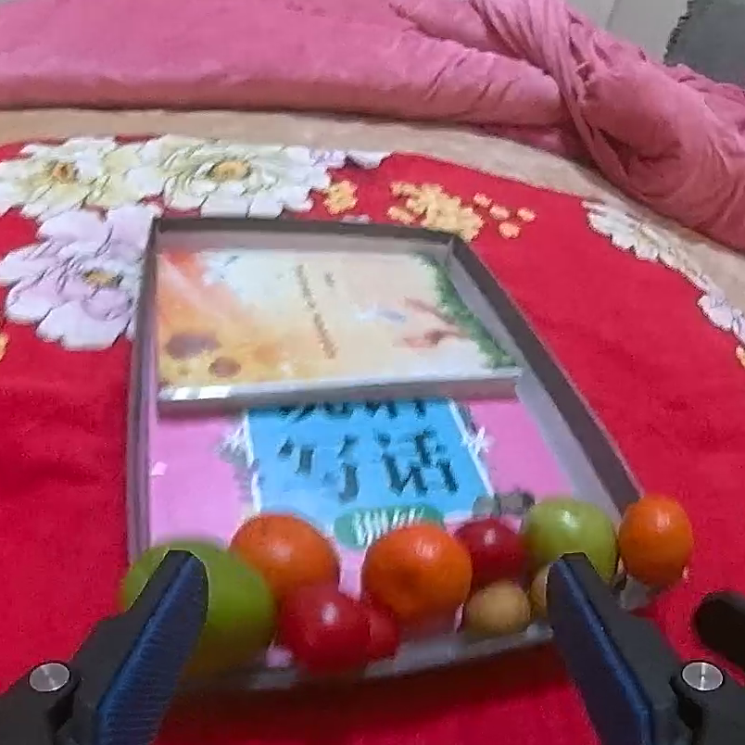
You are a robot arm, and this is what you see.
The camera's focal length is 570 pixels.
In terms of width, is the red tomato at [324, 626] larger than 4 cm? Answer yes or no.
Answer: no
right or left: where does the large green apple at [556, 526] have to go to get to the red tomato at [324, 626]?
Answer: left
